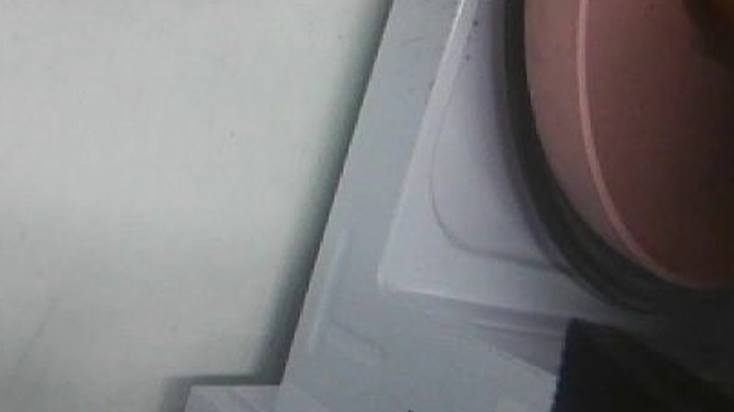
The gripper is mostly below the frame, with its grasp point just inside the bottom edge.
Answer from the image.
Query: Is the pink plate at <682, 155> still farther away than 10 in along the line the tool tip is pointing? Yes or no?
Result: No
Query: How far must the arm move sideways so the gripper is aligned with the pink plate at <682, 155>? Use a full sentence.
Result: The side-to-side move that centers the gripper on the pink plate at <682, 155> is 6.2 in to the right.
